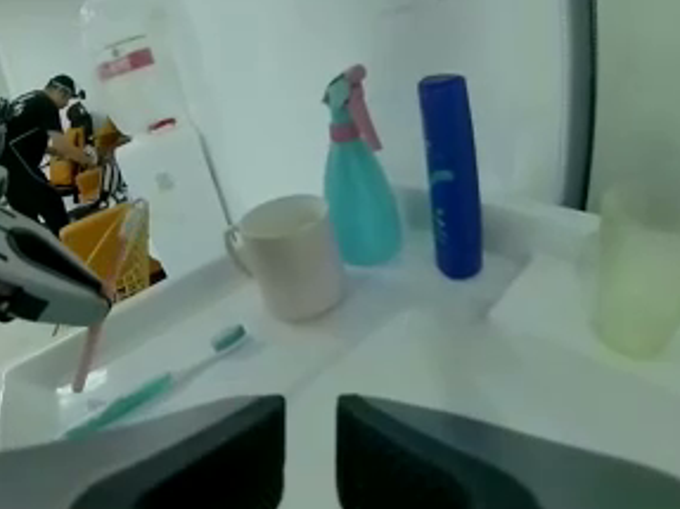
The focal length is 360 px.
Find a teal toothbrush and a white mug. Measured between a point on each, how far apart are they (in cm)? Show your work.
Teal toothbrush: pixel (231, 337), depth: about 30.4 cm
White mug: pixel (283, 242), depth: about 28.1 cm
Gap in the image plane: about 9.9 cm
Depth gap = 30.4 - 28.1 = 2.3 cm
Straight-line distance = sqrt(gap in the image plane^2 + depth gap^2) = sqrt(9.9^2 + 2.3^2) = 10.2 cm
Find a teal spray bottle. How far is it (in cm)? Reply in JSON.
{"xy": [361, 204], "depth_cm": 35.2}
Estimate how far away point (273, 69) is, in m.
0.610
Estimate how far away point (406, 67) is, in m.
0.368
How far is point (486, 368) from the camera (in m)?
0.228
